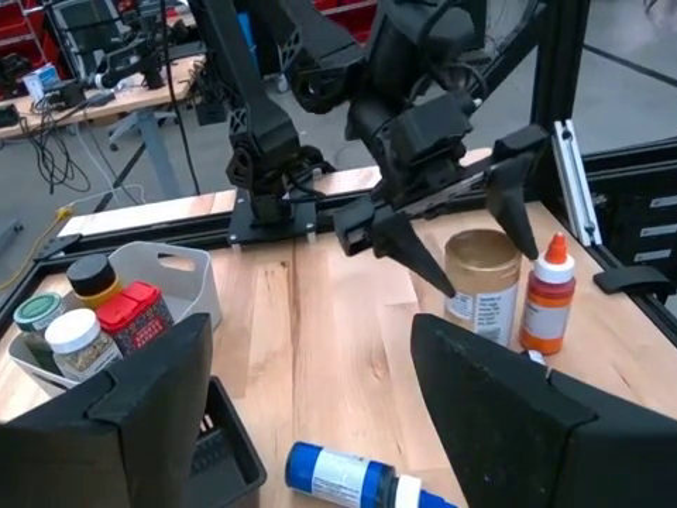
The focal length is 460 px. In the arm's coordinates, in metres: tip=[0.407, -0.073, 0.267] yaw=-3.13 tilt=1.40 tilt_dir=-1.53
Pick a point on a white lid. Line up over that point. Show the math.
White lid: pixel (74, 330)
Spot straight below the gripper: below the image
Gap right in the image ~ -0.210 m
Gap up in the image ~ 0.220 m
Image right, in the arm's axes = (cos(yaw), sin(yaw)) = (cos(-3.13), sin(-3.13)) = (-1.000, -0.012)
Image up, in the arm's axes = (-sin(yaw), cos(yaw)) = (0.012, -1.000)
Move = gap right * image right + gap up * image up = -0.210 * (-1.000, -0.012) + 0.220 * (0.012, -1.000) = (0.213, -0.217) m
Target = tip + move = (0.407, -0.073) + (0.213, -0.217) = (0.620, -0.290) m
Distance to move = sqrt(0.213**2 + (-0.217)**2) = 0.304 m
Lined up before moving (within 0.02 m)? 0.304 >= 0.02, so no
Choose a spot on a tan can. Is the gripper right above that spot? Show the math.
Tan can: pixel (481, 251)
Spot straight below the gripper: below the image
Gap right in the image ~ 0.139 m
Gap up in the image ~ 0.244 m
Image right, in the arm's axes = (cos(yaw), sin(yaw)) = (cos(-3.13), sin(-3.13)) = (-1.000, -0.012)
Image up, in the arm's axes = (-sin(yaw), cos(yaw)) = (0.012, -1.000)
Move = gap right * image right + gap up * image up = 0.139 * (-1.000, -0.012) + 0.244 * (0.012, -1.000) = (-0.136, -0.246) m
Target = tip + move = (0.407, -0.073) + (-0.136, -0.246) = (0.271, -0.319) m
Distance to move = sqrt((-0.136)**2 + (-0.246)**2) = 0.281 m
Lined up (within 0.02 m)? 0.281 >= 0.02, so no
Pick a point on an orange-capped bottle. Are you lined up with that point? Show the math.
Orange-capped bottle: pixel (549, 288)
Spot straight below the gripper: below the image
Gap right in the image ~ 0.188 m
Gap up in the image ~ 0.224 m
Image right, in the arm's axes = (cos(yaw), sin(yaw)) = (cos(-3.13), sin(-3.13)) = (-1.000, -0.012)
Image up, in the arm's axes = (-sin(yaw), cos(yaw)) = (0.012, -1.000)
Move = gap right * image right + gap up * image up = 0.188 * (-1.000, -0.012) + 0.224 * (0.012, -1.000) = (-0.185, -0.226) m
Target = tip + move = (0.407, -0.073) + (-0.185, -0.226) = (0.222, -0.299) m
Distance to move = sqrt((-0.185)**2 + (-0.226)**2) = 0.292 m
Lined up (within 0.02 m)? 0.292 >= 0.02, so no
